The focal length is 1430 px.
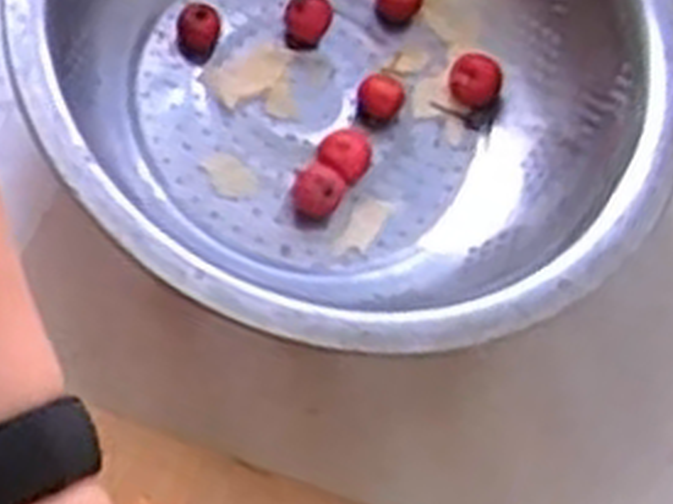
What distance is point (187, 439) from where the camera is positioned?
0.556 meters

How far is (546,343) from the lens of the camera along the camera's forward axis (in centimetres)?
62.8

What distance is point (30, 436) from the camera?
1.171 feet

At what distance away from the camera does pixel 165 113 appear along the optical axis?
2.063 feet

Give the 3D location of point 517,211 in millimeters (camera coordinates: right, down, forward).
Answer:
(76, -18, 636)

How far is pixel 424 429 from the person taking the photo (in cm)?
60.3

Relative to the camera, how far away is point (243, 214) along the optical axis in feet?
2.031

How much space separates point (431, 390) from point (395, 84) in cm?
13.6

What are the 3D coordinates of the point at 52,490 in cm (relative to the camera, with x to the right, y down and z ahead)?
(-7.1, 6.0, 35.7)

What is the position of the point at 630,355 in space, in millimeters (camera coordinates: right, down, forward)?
(123, 44, 643)

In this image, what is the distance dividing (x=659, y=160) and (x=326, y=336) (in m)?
0.158

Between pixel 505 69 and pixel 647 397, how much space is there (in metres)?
0.156

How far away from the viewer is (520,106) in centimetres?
65.9

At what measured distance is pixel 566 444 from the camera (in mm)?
619

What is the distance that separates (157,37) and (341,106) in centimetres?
8.8

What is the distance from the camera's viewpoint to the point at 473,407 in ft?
2.001
